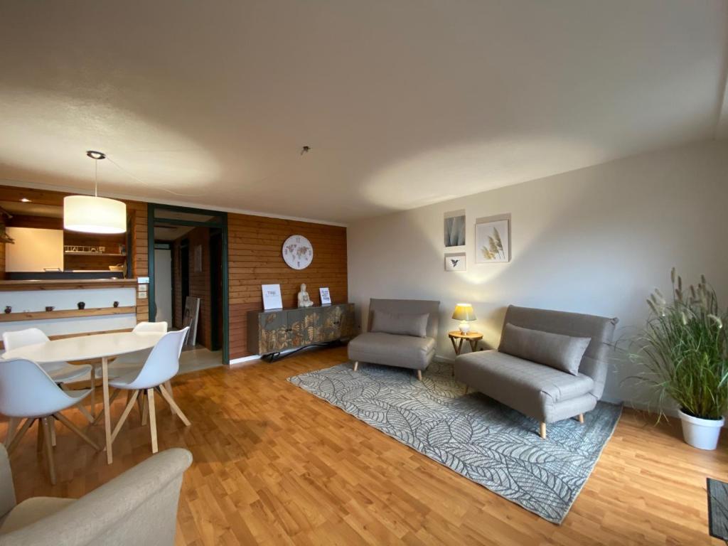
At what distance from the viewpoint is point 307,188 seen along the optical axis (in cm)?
333

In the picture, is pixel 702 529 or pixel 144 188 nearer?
pixel 702 529

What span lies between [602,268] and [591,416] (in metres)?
1.36

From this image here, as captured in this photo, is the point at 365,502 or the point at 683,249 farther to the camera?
the point at 683,249

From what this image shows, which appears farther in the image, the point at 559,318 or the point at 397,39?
the point at 559,318

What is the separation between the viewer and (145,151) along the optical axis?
222 centimetres

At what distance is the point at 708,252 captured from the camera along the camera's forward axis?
90.4 inches

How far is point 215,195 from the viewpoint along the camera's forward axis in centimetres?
353

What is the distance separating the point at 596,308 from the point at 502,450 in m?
1.74

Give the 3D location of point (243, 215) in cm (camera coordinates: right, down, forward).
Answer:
(-181, -87, 432)

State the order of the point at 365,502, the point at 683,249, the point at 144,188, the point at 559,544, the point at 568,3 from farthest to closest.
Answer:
the point at 144,188
the point at 683,249
the point at 365,502
the point at 559,544
the point at 568,3

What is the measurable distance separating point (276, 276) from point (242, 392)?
1.96 metres

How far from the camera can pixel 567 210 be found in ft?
9.77

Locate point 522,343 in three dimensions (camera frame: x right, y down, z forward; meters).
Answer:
(1.53, 0.68, 2.79)

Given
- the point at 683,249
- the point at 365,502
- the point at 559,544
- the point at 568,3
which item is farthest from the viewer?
the point at 683,249

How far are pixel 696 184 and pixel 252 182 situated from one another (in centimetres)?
396

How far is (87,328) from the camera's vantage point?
3.30 metres

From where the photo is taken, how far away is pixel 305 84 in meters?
1.52

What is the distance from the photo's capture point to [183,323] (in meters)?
5.90

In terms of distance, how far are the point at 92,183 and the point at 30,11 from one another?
2.50 meters

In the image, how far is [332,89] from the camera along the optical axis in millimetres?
1561

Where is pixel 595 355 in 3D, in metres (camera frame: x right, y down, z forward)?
(1.98, 0.71, 2.46)

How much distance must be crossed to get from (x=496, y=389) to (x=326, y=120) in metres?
2.53
